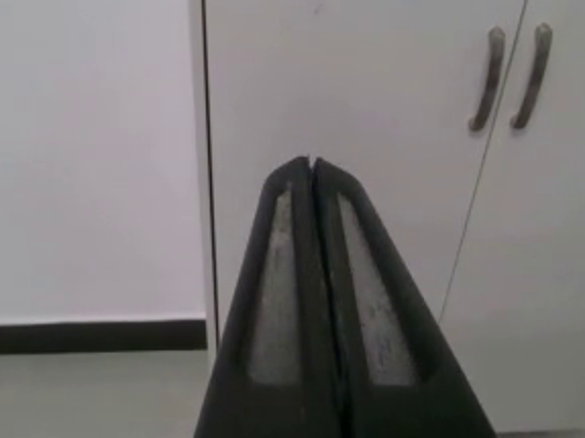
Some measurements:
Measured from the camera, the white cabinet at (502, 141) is 56.2 centimeters away.
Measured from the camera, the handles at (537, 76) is 51.9 centimeters away.
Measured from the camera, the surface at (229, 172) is 54.3 centimeters away.
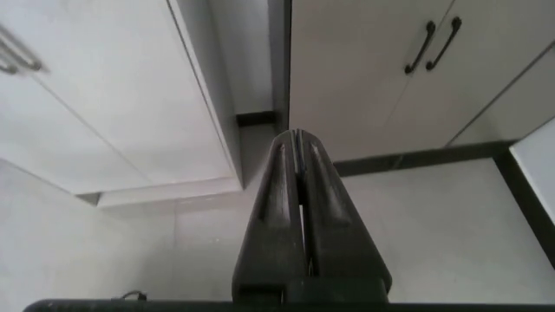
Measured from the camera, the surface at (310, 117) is 80.0 centimeters away.
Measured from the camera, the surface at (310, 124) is 82.9 centimeters away.
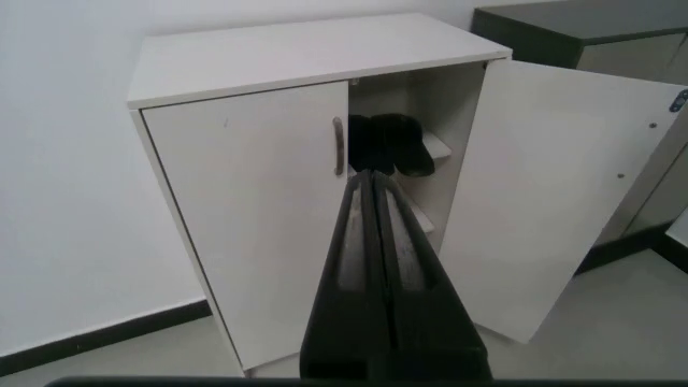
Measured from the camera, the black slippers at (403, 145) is 62.6 centimeters away.
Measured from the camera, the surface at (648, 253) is 116.3 centimeters away.
